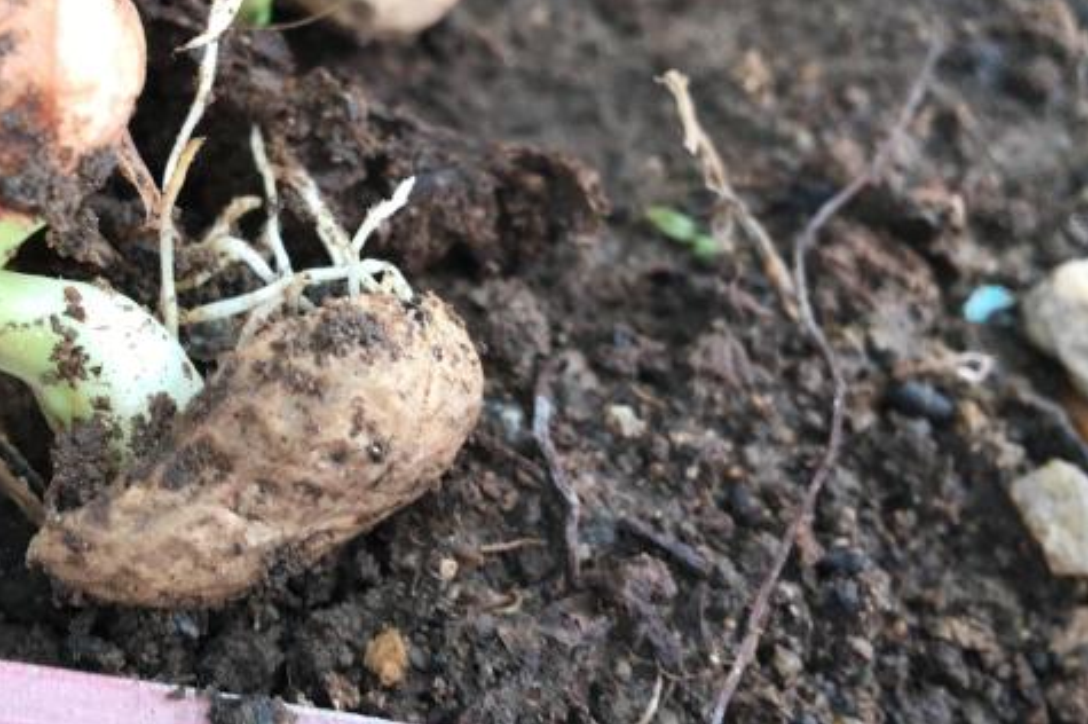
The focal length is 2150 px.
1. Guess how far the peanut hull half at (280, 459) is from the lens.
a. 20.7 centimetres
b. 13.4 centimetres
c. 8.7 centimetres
b.
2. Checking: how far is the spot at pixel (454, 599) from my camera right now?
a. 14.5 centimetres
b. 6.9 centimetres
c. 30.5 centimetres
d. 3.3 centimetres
a.
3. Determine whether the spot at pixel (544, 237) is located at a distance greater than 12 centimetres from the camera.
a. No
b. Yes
b.
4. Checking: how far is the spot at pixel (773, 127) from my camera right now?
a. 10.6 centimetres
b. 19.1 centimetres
b.
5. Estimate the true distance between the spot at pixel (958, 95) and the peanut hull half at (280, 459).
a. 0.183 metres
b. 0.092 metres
b.
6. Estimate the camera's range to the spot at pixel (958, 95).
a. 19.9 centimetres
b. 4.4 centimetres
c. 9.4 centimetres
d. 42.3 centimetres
a.
